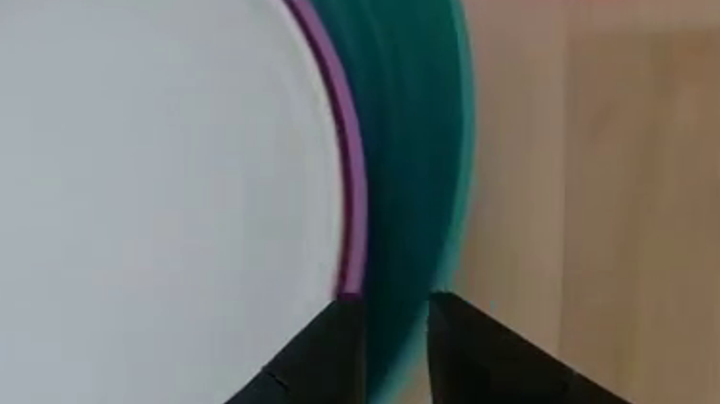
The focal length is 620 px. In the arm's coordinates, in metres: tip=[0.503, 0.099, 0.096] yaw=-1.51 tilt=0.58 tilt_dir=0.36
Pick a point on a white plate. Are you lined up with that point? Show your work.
White plate: at (50, 198)
Going straight down, the gripper lands at: (419, 335)
Offset right in the picture ≈ -0.115 m
Offset up in the picture ≈ 0.042 m
Picture right, in the arm's axes = (cos(yaw), sin(yaw)) = (cos(-1.51), sin(-1.51)) = (0.061, -0.998)
Picture up, in the arm's axes = (-sin(yaw), cos(yaw)) = (0.998, 0.061)
Move = offset right × picture right + offset up × picture up = -0.115 × (0.061, -0.998) + 0.042 × (0.998, 0.061) = (0.035, 0.117) m
Goal = tip + move = (0.503, 0.099) + (0.035, 0.117) = (0.538, 0.216) m
Distance to move = √(0.035² + 0.117²) = 0.122 m
Lined up (within 0.02 m)? 0.122 ≥ 0.02, so no
